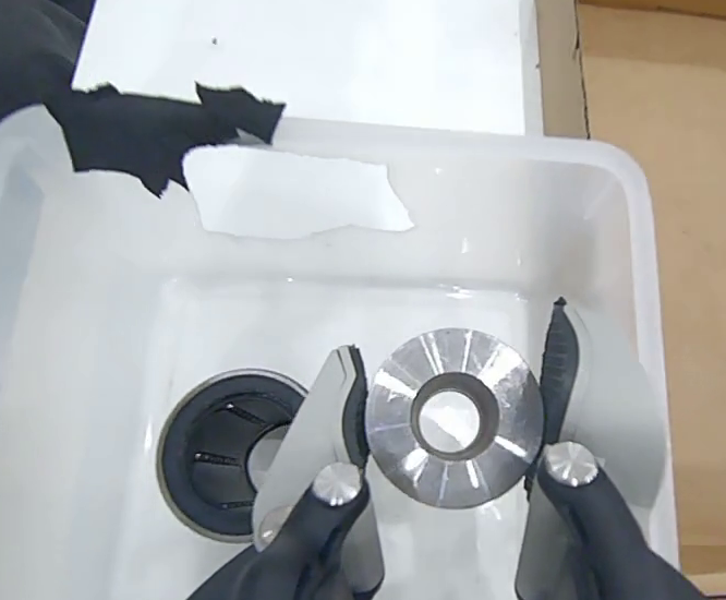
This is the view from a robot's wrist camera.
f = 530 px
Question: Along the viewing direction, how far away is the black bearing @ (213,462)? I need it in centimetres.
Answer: about 17.7 cm

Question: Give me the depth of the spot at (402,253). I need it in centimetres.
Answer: about 22.7 cm

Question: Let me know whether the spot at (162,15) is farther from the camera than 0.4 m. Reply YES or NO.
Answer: NO

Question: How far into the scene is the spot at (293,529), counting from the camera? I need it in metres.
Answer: about 0.082 m

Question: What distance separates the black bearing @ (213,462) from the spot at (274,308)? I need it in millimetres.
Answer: about 90 mm

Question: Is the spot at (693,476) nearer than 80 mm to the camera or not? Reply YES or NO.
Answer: NO

